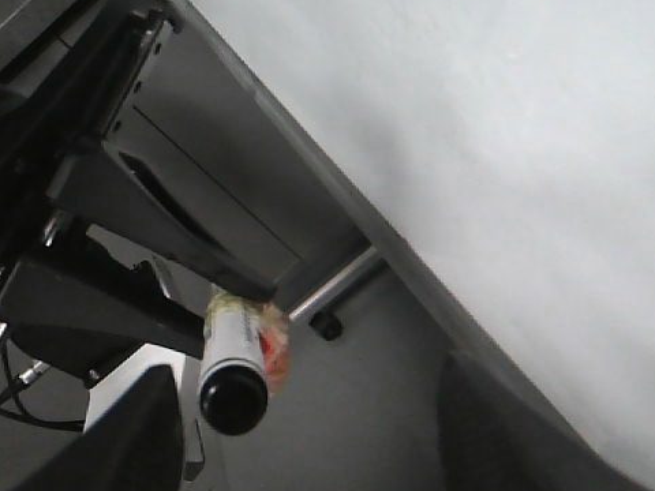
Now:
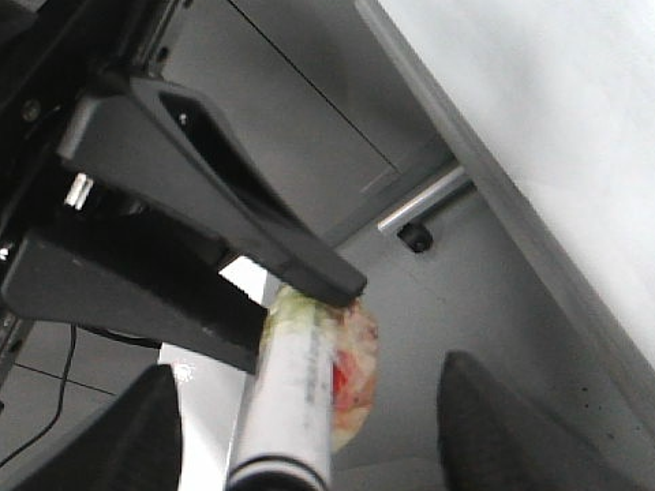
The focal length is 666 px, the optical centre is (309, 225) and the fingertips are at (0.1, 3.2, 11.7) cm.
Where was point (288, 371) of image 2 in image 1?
[230, 328]
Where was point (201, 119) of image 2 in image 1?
[147, 173]
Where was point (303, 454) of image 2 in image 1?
[250, 359]
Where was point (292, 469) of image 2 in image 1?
[245, 364]
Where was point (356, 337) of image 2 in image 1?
[273, 320]
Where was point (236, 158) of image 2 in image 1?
[176, 204]
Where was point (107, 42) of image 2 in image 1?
[74, 119]
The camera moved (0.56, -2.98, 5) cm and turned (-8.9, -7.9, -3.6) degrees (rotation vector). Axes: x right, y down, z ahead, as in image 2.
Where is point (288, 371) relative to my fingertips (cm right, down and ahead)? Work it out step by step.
Match in image 1: (230, 328)
Lens distortion: small
Corrected for the turn = (230, 328) rotated by (8.9, 7.9, 3.6) degrees = (320, 221)
Parallax in y = 221 − 371 = -150 px
Pixels from centre = 221 − 225 = -4 px
Depth = (focal length × move down − pixels from centre × move ahead) / parallax = (666 × (-2.98) − (-4) × 5) / (-150) = (-1984.68 − (-20)) / (-150) = -1964.68 / (-150) = 13.1 cm
Right of the camera = (x − centre x) × depth / focal length = (288 − 309) × 13.1 / 666 = -0.4 cm
Down from the camera = (y − centre y) × depth / focal length = (371 − 225) × 13.1 / 666 = 2.9 cm
From the fingertips = (right, down, depth) − fingertips = (-0.4, 2.9, 13.1) − (0.1, 3.2, 11.7) = (-0.5, -0.3, 1.4) cm
Between the fingers? maybe
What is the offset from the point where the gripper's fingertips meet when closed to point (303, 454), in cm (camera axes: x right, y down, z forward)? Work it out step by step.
Match in image 1: (250, 359)
Lens distortion: small
Corrected for the turn = (250, 359) rotated by (8.9, 7.9, 3.6) degrees = (337, 252)
Parallax in y = 252 − 454 = -202 px
Pixels from centre = 252 − 225 = 27 px
Depth = (focal length × move down − pixels from centre × move ahead) / parallax = (666 × (-2.98) − 27 × 5) / (-202) = (-1984.68 − 135) / (-202) = -2119.68 / (-202) = 10.5 cm
Right of the camera = (x − centre x) × depth / focal length = (303 − 309) × 10.5 / 666 = -0.1 cm
Down from the camera = (y − centre y) × depth / focal length = (454 − 225) × 10.5 / 666 = 3.6 cm
From the fingertips = (right, down, depth) − fingertips = (-0.1, 3.6, 10.5) − (0.1, 3.2, 11.7) = (-0.2, 0.4, -1.2) cm
Between the fingers? yes
